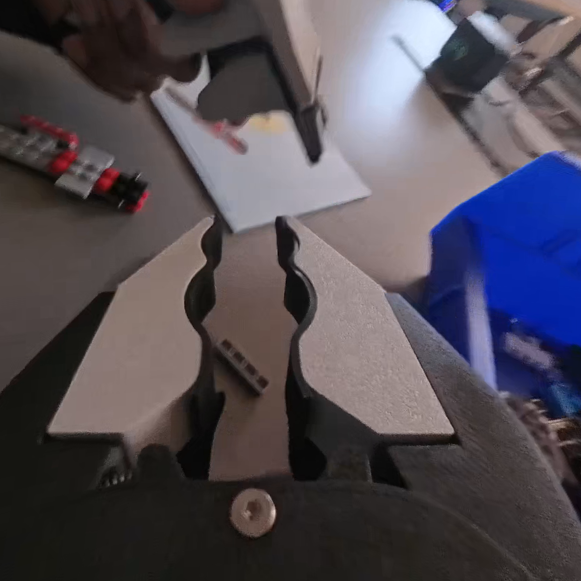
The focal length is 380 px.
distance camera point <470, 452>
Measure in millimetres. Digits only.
69
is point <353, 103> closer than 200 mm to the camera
No.
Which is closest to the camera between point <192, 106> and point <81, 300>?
point <81, 300>
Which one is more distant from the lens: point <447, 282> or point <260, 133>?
point <260, 133>
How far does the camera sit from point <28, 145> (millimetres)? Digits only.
183
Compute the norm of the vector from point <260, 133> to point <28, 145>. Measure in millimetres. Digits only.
155
